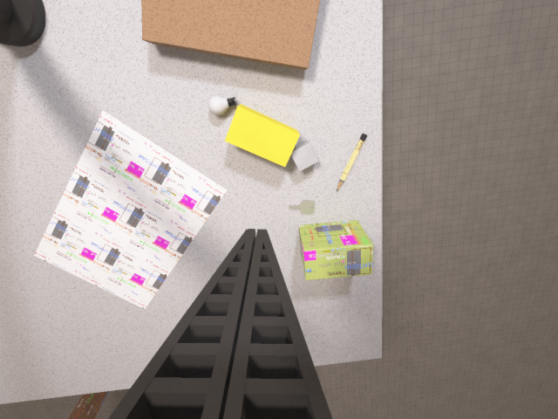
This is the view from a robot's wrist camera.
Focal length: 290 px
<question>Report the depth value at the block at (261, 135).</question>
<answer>Approximately 39.5 centimeters.</answer>
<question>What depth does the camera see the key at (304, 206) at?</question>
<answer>Maybe 48.5 centimeters.</answer>
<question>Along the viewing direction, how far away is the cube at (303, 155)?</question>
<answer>42.4 centimeters from the camera.</answer>
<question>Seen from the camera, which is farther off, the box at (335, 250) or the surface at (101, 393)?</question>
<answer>That would be the surface at (101, 393).</answer>
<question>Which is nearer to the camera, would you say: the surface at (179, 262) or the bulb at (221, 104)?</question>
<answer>The bulb at (221, 104) is closest.</answer>
